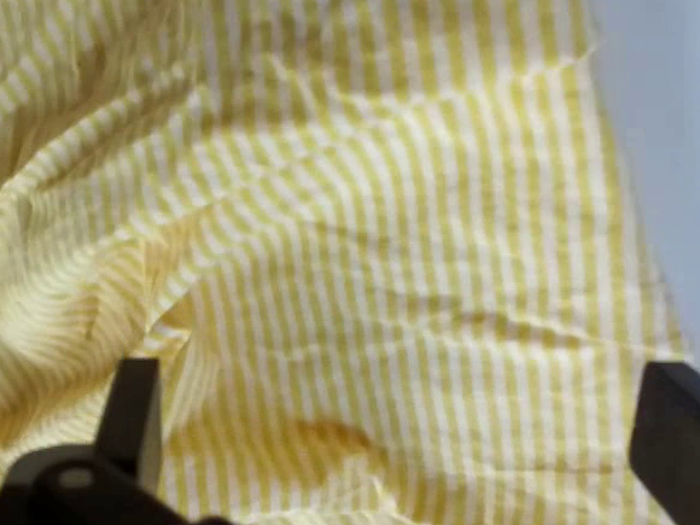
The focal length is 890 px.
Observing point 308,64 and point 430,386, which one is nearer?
point 308,64

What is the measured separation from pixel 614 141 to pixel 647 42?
29 millimetres

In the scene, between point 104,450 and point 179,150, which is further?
point 179,150

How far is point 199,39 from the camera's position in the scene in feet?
0.92

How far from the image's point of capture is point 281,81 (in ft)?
0.90

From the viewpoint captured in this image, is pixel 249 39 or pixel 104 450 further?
pixel 249 39

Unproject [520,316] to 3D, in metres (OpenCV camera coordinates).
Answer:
(0.057, 0.019, 0.311)

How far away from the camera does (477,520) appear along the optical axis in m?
0.35

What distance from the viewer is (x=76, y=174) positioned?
0.32 metres

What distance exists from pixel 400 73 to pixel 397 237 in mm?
71

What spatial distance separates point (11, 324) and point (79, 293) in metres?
0.05

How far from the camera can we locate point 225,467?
357mm

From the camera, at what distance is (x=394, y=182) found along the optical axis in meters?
0.31

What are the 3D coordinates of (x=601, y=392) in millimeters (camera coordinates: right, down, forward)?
(83, 44, 310)

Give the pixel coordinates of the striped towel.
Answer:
(402,257)

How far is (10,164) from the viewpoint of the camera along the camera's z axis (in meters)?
0.34

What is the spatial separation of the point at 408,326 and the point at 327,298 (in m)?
0.03

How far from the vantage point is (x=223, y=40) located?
278 millimetres
